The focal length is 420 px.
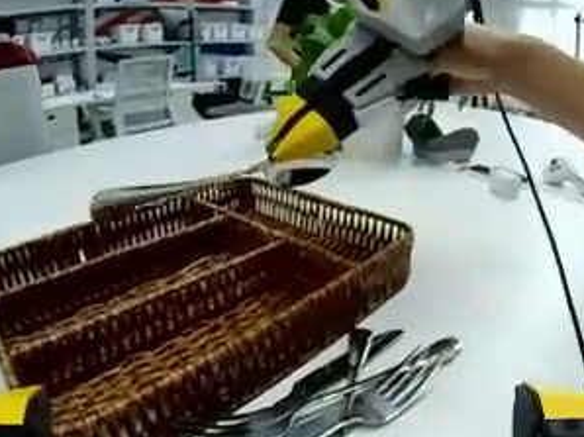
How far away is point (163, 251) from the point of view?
14.71 inches

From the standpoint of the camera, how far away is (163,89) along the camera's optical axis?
8.052ft

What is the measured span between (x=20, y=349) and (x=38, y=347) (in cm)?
1.2

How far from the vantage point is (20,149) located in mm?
936

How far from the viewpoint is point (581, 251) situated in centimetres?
44.2

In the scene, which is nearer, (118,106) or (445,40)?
(445,40)

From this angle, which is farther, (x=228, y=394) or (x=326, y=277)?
(x=326, y=277)

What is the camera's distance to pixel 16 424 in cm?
7.3

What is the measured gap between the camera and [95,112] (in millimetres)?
2616

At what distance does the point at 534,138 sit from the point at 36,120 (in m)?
1.507

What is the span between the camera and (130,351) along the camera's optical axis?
0.274 metres

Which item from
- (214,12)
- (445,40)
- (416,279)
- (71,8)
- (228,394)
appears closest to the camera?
(228,394)

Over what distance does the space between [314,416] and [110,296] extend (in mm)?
211

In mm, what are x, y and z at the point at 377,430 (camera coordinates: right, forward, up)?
(54, 228, -129)

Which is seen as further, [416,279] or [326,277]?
[416,279]

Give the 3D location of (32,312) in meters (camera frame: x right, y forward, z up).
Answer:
(-0.211, 0.286, -0.078)

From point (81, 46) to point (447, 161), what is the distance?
4113mm

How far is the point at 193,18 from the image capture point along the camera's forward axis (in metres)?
4.251

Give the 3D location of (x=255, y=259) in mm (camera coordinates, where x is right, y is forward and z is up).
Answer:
(-30, 347, -35)

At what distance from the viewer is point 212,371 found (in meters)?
0.220

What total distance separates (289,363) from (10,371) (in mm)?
182

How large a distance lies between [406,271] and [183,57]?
4.517 meters

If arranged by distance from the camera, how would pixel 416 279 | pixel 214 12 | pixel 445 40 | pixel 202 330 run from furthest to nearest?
pixel 214 12
pixel 416 279
pixel 202 330
pixel 445 40
